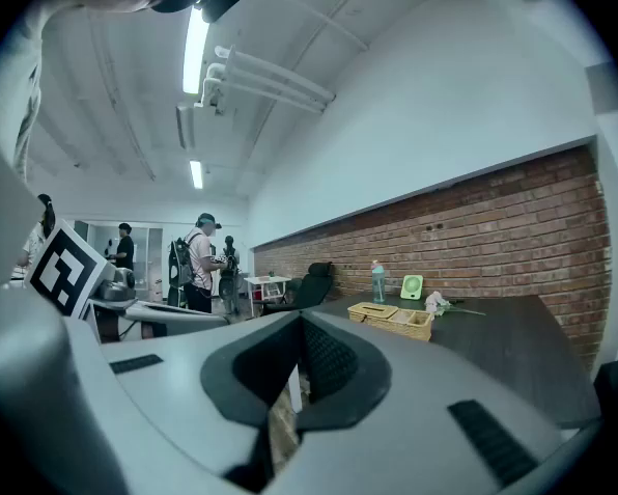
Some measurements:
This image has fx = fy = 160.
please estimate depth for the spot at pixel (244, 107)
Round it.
About 1.6 metres
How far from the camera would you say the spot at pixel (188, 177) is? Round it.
About 3.2 metres
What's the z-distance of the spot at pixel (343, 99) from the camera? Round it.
About 1.2 metres
